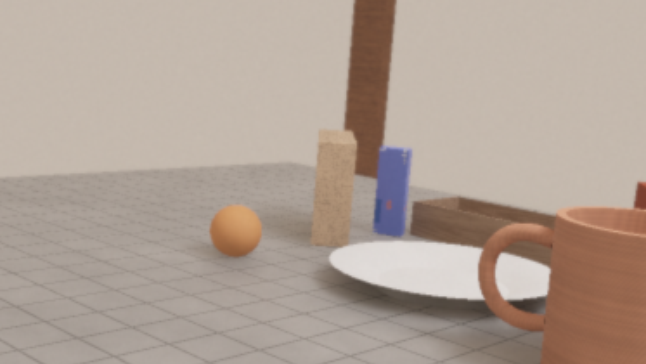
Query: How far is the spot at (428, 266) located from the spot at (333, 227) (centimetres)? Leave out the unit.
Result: 9.8
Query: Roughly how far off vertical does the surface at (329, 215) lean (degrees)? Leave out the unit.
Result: 0
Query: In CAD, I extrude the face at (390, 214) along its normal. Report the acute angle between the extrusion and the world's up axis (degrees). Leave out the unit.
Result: 90
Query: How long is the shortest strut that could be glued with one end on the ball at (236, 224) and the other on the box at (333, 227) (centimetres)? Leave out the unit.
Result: 6.3
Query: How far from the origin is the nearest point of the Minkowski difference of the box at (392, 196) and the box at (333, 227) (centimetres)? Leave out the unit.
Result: 2.4
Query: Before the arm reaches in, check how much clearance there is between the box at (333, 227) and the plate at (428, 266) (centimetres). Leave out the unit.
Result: 4.7
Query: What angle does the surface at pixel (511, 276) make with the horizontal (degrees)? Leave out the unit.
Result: 22
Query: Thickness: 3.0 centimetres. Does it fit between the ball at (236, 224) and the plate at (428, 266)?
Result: yes
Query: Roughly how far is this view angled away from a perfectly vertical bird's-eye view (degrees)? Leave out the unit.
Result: 82
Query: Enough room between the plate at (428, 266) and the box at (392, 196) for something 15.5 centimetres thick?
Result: no
